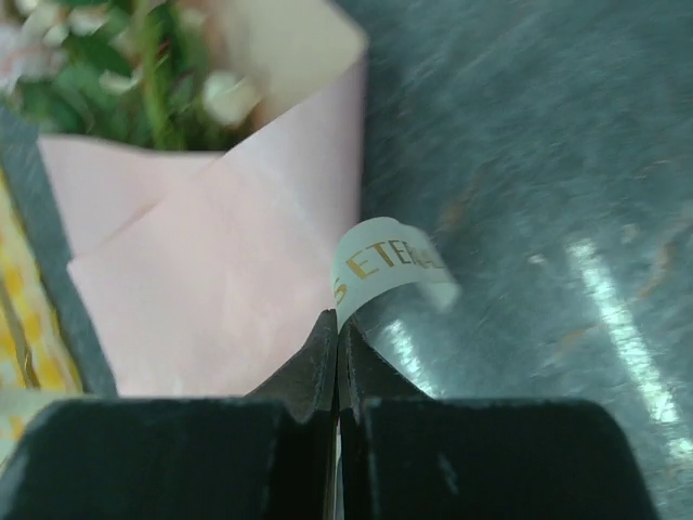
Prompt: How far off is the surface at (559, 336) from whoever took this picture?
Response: 0.246 meters

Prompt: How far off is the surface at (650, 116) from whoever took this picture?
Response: 0.215 meters

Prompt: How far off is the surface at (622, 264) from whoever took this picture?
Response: 0.228 meters

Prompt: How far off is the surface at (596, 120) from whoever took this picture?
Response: 0.224 meters

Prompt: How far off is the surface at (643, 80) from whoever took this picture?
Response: 0.214 meters

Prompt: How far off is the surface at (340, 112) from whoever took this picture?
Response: 0.256 meters

